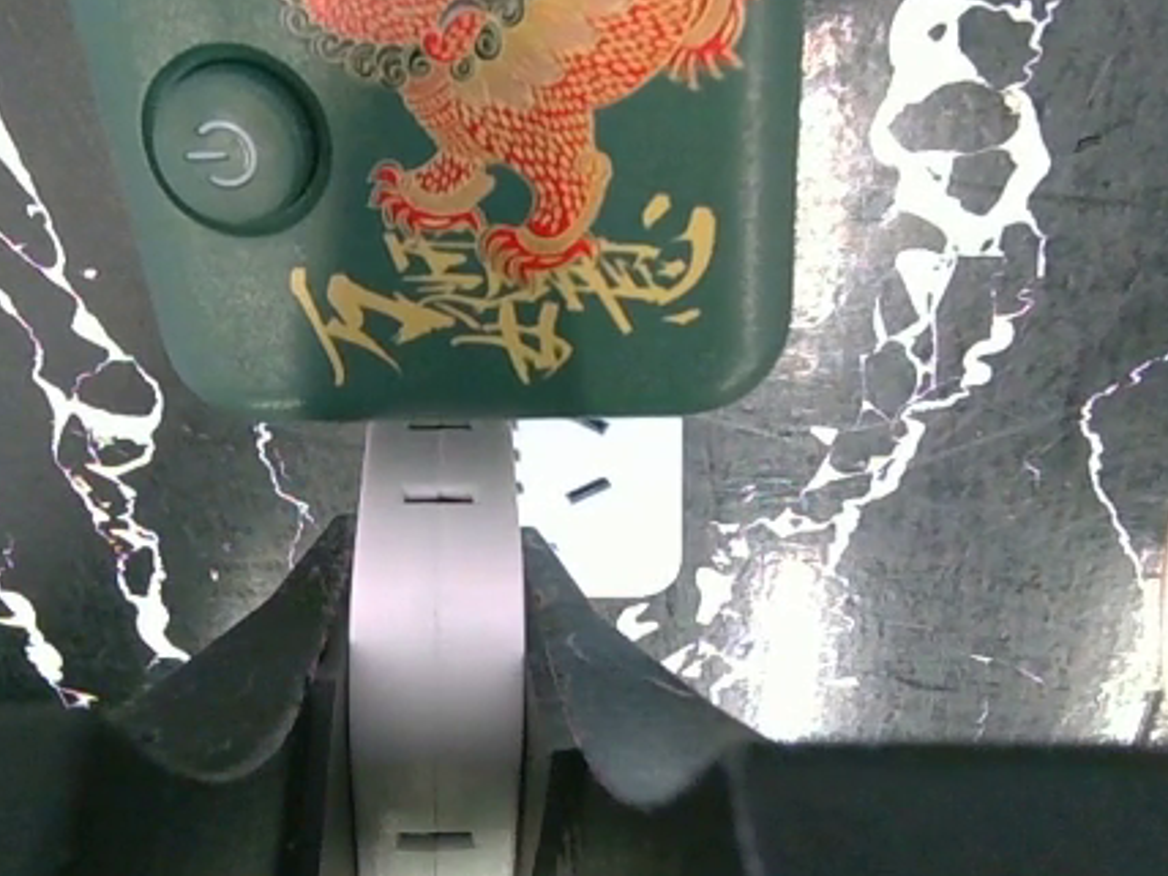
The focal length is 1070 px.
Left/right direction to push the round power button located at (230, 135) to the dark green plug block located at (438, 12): right.
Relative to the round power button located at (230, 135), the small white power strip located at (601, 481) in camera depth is farther.
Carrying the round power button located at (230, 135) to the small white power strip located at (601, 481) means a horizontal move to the right in the frame.
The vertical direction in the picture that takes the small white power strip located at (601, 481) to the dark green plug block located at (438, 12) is up.
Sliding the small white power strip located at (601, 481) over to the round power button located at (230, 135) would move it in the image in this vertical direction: up.
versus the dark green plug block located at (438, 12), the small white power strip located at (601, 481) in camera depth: farther
